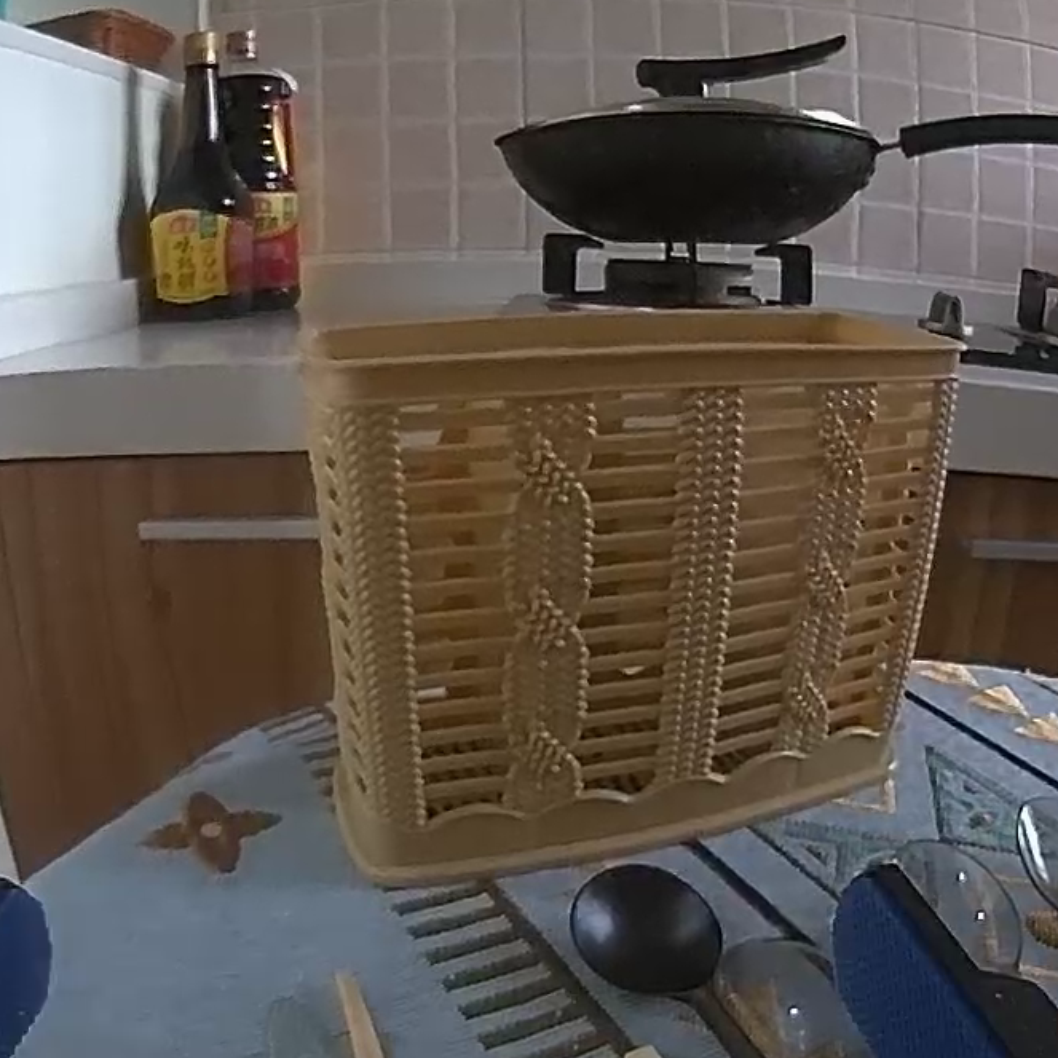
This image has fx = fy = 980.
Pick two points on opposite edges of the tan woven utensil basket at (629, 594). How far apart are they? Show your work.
Physical span ~ 16.0 cm
Edge pixels: (626, 311), (664, 842)
Apparent span = sqrt((664 - 626)**2 + (842 - 311)**2) = 532 px
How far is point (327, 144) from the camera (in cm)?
98.6
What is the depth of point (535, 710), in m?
0.254
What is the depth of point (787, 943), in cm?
23.6
